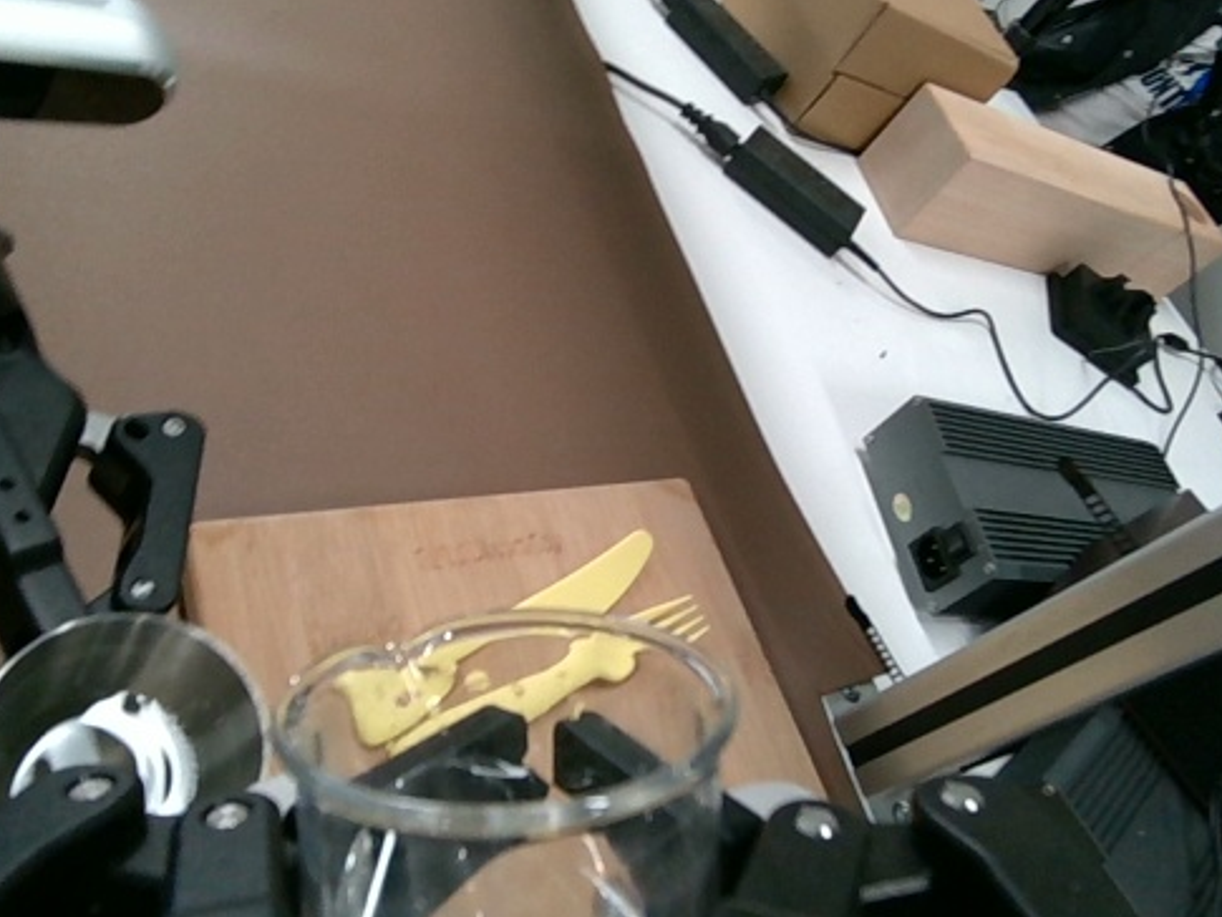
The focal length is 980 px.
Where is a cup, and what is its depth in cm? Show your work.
Pixel: (512, 845)
Edges: (298, 794), (719, 794)
Apparent size = 719 − 298 = 421 px
True size ≈ 4.6 cm
Depth = focal length × true size ÷ apparent size = 980 × 4.6 ÷ 421 = 10.7 cm
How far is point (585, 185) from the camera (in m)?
0.632
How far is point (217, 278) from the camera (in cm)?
44.7
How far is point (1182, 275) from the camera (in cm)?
95.4
